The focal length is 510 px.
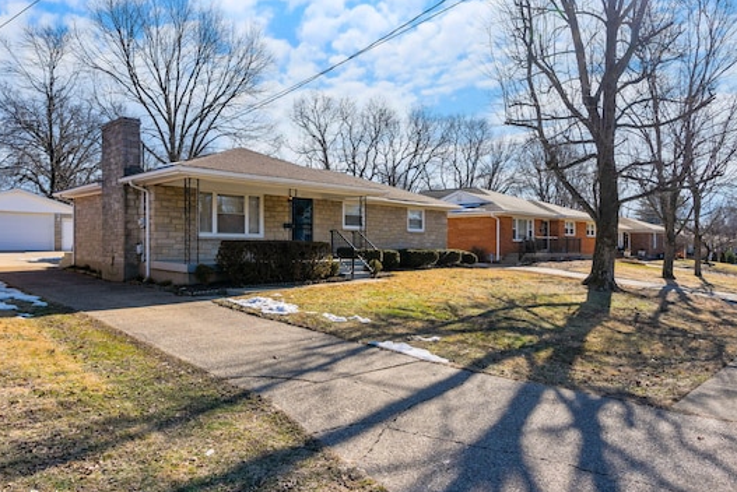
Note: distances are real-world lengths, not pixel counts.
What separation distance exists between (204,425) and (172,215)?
10358 millimetres

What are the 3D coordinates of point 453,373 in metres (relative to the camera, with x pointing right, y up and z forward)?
(0.92, -1.37, 5.59)

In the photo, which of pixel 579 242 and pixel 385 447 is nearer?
pixel 385 447

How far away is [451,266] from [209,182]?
1149cm

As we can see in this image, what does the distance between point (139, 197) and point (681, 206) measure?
21008 mm

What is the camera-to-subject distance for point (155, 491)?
2879 mm

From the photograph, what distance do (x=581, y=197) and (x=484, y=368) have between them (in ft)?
31.8

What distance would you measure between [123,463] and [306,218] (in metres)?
13.4

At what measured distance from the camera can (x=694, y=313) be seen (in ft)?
37.4

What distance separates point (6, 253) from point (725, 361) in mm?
31603

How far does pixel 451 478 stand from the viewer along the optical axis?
318 centimetres

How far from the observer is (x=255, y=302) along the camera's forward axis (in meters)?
9.70

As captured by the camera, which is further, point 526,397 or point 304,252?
point 304,252

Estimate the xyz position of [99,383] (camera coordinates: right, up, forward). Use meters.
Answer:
(-2.49, -1.27, 4.81)

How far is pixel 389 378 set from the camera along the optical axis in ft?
17.5

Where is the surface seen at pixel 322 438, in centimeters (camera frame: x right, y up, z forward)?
(-33, -138, 375)

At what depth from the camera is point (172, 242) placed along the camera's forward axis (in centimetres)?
1327

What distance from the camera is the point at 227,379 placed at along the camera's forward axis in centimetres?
509

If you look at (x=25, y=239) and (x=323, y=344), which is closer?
(x=323, y=344)

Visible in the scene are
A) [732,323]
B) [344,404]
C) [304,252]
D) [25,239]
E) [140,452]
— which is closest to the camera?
[140,452]

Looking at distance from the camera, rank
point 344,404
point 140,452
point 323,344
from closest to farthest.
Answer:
point 140,452, point 344,404, point 323,344

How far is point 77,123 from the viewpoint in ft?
119

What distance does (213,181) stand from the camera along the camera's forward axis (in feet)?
42.0
